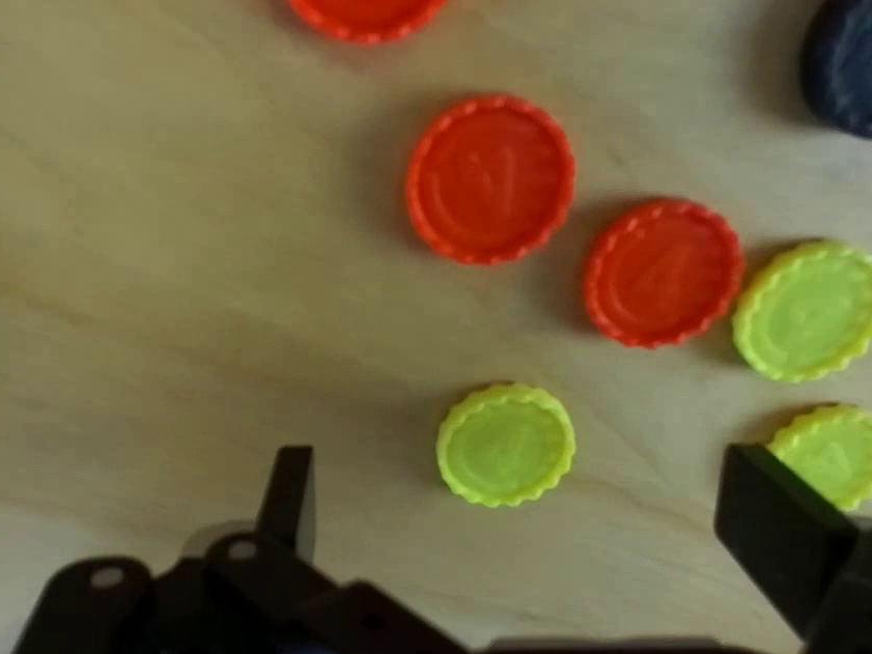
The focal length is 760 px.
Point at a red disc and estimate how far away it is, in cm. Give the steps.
Pixel: (491, 174)
Opposite edges: (457, 259), (526, 102)
Apparent size = √((526 - 457)² + (259 - 102)²) = 171 px
Actual size ≈ 3.1 cm
Distance from the camera = focal length · actual size / apparent size = 760 · 3.1 / 171 = 13.8 cm
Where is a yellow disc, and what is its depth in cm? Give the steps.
Pixel: (505, 447)
Opposite edges: (437, 445), (574, 445)
Apparent size = 574 - 437 = 137 px
Actual size ≈ 3.2 cm
Distance from the camera = focal length · actual size / apparent size = 760 · 3.2 / 137 = 17.8 cm
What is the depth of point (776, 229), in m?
0.16
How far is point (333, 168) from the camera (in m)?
0.14
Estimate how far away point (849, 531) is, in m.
0.12
